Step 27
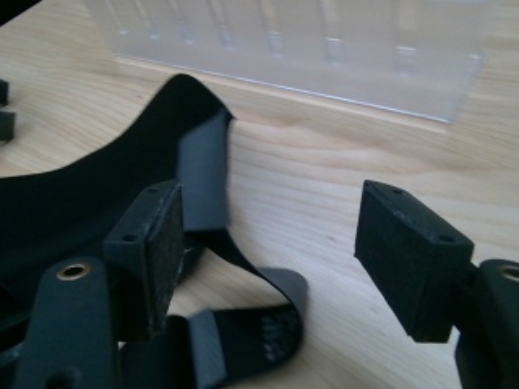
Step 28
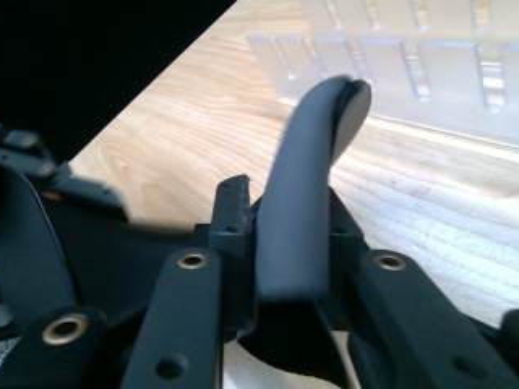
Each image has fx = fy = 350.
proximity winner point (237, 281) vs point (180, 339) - point (180, 339)
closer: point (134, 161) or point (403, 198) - point (403, 198)
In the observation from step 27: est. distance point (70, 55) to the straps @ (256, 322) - 34.2 centimeters
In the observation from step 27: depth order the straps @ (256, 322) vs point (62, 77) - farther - point (62, 77)
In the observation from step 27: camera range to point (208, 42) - 24.7 centimeters
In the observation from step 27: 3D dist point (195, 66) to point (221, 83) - 3.3 centimeters
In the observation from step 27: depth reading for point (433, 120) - 20.0 centimeters
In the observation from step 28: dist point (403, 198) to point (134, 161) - 29.2 centimeters
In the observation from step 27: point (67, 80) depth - 31.5 centimeters
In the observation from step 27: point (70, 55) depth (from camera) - 34.6 centimeters
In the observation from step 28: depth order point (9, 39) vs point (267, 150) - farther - point (9, 39)
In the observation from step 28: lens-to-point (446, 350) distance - 5.3 centimeters
